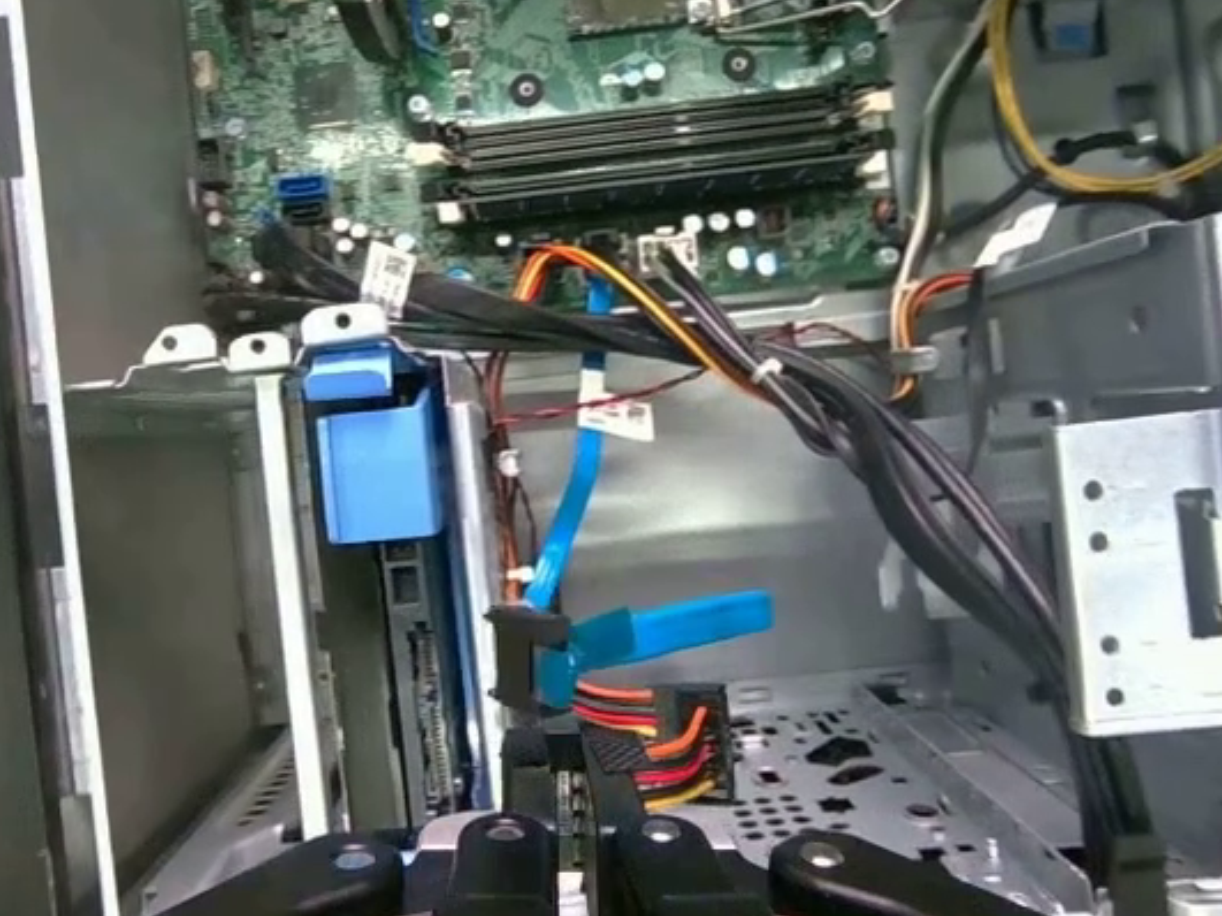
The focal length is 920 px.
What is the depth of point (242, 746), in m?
0.306
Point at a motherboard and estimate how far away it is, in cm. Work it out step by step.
Position in the image: (463, 60)
Endpoints: (192, 78), (884, 78)
Size in pixels = 884 − 192 = 692 px
Physical size ≈ 24.5 cm
Distance = focal length × physical size / size in pixels = 920 × 24.5 / 692 = 32.6 cm
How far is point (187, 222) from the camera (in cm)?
30.7
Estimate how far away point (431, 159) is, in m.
0.307
